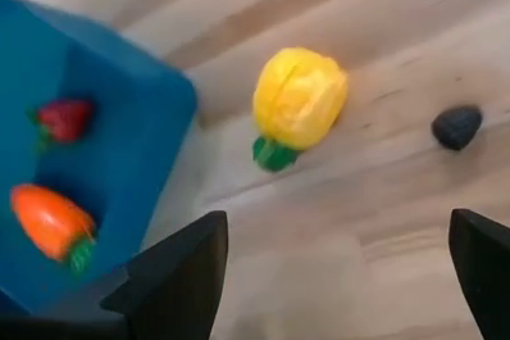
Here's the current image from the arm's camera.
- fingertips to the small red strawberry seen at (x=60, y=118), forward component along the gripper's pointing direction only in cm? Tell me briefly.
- Approximately 17.8 cm.
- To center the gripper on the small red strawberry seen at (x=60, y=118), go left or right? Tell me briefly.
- Left, no doubt.
